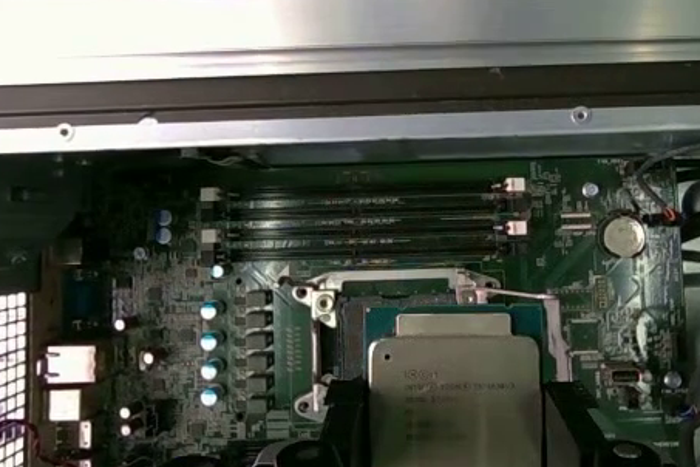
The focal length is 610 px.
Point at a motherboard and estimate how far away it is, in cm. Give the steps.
Pixel: (455, 283)
Edges: (108, 341), (682, 341)
Apparent size = 682 - 108 = 574 px
Physical size ~ 28.3 cm
Depth = focal length * physical size / apparent size = 610 * 28.3 / 574 = 30.1 cm
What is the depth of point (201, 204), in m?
0.297
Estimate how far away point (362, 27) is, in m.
0.333
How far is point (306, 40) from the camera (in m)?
0.333
